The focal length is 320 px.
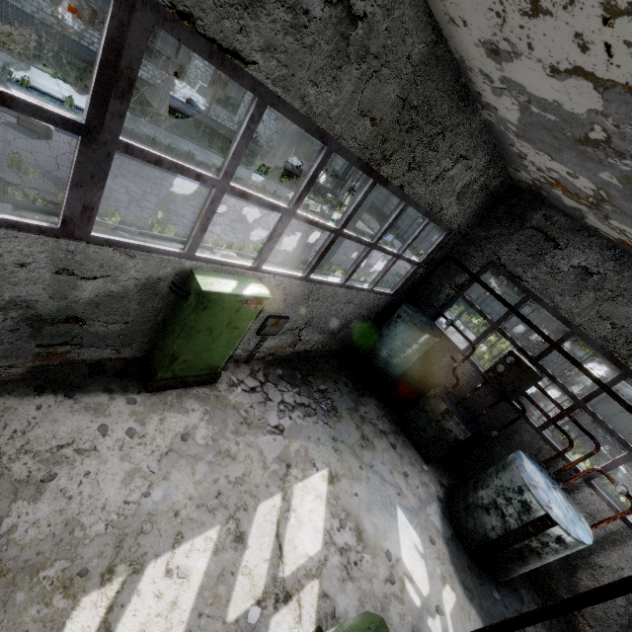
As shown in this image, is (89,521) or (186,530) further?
(186,530)

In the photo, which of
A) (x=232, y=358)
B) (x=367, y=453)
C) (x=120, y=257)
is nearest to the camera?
(x=120, y=257)

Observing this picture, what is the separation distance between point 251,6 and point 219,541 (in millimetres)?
6486

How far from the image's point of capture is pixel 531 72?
143 inches

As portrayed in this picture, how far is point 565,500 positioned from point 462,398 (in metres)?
2.97

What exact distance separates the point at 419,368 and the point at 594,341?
438cm

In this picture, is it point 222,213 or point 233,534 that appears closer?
point 233,534

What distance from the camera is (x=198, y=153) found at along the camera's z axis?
61.2 feet

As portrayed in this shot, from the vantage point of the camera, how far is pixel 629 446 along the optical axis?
7.04 metres

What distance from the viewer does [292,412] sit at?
735cm

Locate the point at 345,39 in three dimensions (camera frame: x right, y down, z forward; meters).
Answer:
(0.34, -3.18, 3.64)

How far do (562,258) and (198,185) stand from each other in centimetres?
1442

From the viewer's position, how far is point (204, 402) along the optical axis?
6.22 metres

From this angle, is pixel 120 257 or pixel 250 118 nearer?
pixel 250 118

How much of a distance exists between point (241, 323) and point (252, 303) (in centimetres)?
49

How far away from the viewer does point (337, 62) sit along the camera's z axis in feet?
12.4

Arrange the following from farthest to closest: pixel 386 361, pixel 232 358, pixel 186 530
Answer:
1. pixel 386 361
2. pixel 232 358
3. pixel 186 530

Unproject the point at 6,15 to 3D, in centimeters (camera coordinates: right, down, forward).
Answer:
(-1354, -1315, 1382)

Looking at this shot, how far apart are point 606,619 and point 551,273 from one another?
8030 millimetres

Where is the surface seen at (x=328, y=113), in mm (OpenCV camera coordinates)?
(163, -2687, 4184)

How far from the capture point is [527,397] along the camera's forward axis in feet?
26.4

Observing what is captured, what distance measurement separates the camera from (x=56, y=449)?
431 cm

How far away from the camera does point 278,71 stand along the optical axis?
351cm
